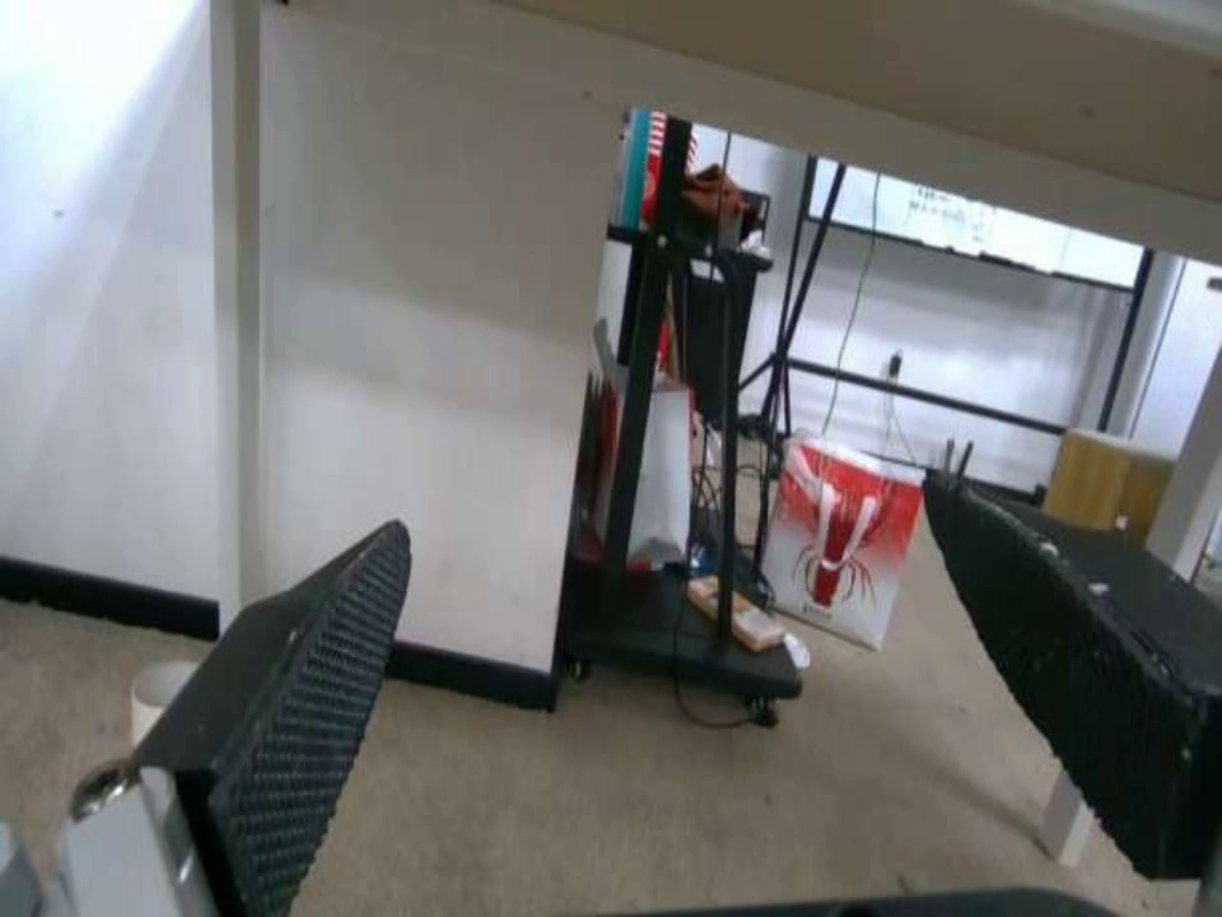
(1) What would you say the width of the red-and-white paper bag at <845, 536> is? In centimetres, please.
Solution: Approximately 28.9 centimetres.
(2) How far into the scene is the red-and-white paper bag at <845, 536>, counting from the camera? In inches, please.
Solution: The camera is 52.8 inches from the red-and-white paper bag at <845, 536>.
